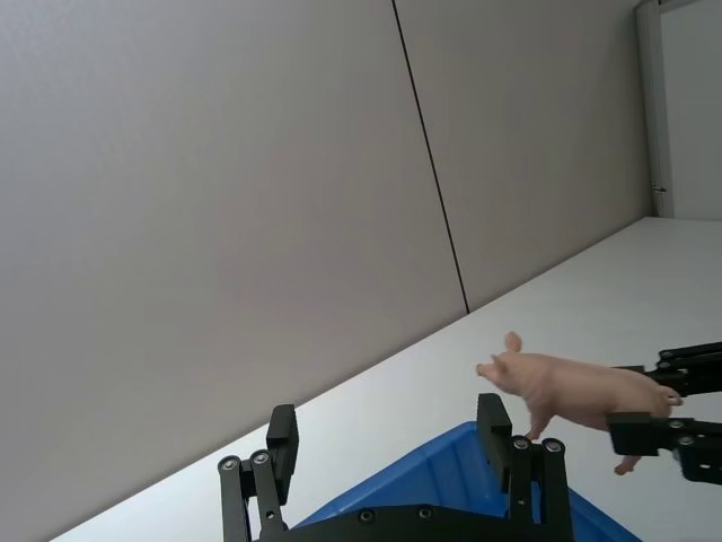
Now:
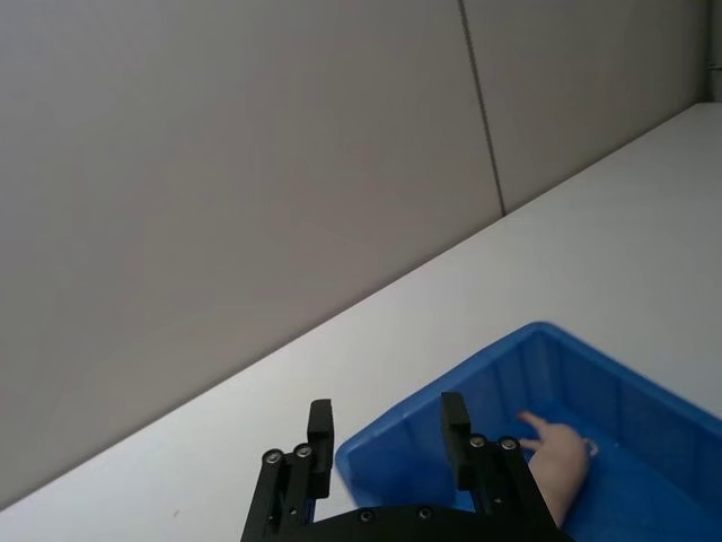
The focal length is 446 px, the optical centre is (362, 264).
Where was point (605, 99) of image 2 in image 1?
[558, 212]
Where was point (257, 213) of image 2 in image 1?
[230, 305]
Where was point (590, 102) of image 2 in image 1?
[544, 214]
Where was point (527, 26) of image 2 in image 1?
[483, 150]
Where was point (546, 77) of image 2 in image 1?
[502, 192]
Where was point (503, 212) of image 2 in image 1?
[467, 310]
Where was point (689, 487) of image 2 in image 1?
out of view
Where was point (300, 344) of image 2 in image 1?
[262, 434]
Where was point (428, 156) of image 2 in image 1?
[393, 258]
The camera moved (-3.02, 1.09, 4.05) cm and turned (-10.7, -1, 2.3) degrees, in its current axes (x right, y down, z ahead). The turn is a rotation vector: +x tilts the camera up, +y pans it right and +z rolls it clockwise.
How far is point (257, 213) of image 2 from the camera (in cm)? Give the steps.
Match in image 1: (230, 305)
Lens distortion: small
Corrected for the turn = (230, 305) rotated by (10.7, 1, -2.3) degrees = (239, 227)
Shift in x = 239 - 257 = -18 px
Pixels from centre = 239 - 362 = -123 px
Depth = (focal length · move right - pixels from centre · move ahead) / shift = (446 · (-3.02) - (-123) · 4.05) / (-18) = (-1346.92 - (-498.15)) / (-18) = -848.77 / (-18) = 47.2 cm
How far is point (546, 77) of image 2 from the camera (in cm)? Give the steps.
Match in image 1: (502, 192)
Lens distortion: small
Corrected for the turn = (502, 192) rotated by (10.7, 1, -2.3) degrees = (513, 96)
Shift in x = 513 - 546 = -33 px
Pixels from centre = 513 - 362 = 151 px
Depth = (focal length · move right - pixels from centre · move ahead) / shift = (446 · (-3.02) - 151 · 4.05) / (-33) = (-1346.92 - 611.55) / (-33) = -1958.47 / (-33) = 59.3 cm
